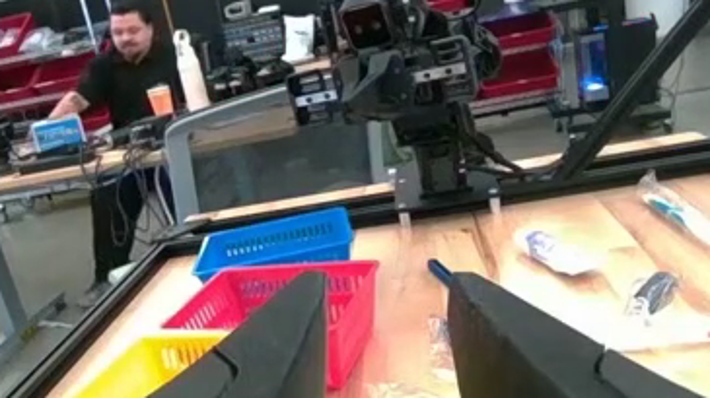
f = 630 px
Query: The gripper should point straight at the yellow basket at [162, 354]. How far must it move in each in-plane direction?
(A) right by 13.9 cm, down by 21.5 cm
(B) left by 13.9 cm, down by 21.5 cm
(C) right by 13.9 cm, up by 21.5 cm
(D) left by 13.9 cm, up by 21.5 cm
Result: B
